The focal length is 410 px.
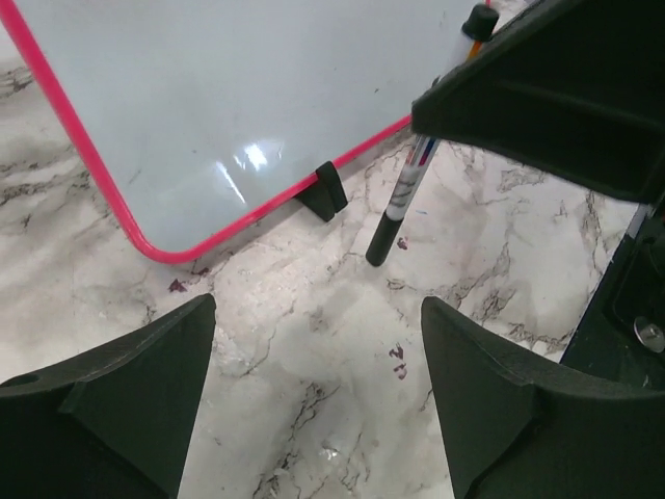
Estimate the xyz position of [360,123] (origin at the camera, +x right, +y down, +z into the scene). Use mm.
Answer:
(16, -89, 276)

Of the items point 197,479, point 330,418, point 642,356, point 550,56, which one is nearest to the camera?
point 550,56

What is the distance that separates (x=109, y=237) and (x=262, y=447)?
141 millimetres

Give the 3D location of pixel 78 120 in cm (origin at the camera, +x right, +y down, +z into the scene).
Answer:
(-10.1, -5.3, 15.9)

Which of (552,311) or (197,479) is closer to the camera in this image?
(197,479)

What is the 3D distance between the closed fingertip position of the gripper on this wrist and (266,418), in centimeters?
9.6

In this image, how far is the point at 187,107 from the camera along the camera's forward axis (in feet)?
0.618

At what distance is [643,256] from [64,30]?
0.441 m

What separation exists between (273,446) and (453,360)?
0.446 ft

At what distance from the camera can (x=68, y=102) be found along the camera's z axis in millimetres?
154

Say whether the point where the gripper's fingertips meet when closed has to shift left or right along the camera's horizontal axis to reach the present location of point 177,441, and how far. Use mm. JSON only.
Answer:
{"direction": "left", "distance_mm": 38}

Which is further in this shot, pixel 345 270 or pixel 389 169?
pixel 389 169

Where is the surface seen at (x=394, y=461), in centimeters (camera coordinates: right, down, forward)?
(3.2, 11.4, 22.3)

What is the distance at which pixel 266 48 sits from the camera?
0.685ft

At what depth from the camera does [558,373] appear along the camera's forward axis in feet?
0.256

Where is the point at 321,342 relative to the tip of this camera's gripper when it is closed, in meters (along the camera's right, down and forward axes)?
(-0.002, 0.033, 0.091)

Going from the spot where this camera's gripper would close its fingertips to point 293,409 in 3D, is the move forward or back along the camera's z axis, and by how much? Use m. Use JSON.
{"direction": "forward", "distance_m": 0.069}

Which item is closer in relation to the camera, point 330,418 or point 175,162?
point 175,162

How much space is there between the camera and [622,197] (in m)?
0.121

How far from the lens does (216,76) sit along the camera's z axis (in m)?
0.194

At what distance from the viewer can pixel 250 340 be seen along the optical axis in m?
0.227

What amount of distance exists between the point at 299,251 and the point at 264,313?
0.048 metres

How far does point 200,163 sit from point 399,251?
148mm

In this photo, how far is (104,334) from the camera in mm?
204

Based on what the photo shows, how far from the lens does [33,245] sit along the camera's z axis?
0.212 m

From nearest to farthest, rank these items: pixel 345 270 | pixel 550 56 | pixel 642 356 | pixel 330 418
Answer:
1. pixel 550 56
2. pixel 330 418
3. pixel 345 270
4. pixel 642 356

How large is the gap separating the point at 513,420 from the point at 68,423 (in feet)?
0.254
